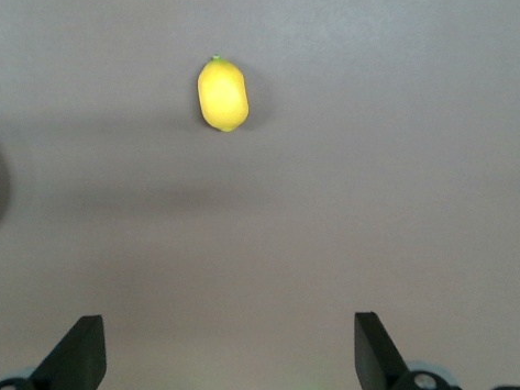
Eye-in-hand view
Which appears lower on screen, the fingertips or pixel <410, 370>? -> pixel <410, 370>
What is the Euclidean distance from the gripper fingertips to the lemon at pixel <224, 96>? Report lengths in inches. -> 14.3 inches
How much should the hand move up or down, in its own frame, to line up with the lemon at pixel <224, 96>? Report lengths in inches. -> up by 3.9 inches
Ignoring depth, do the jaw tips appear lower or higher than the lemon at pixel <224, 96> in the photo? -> lower
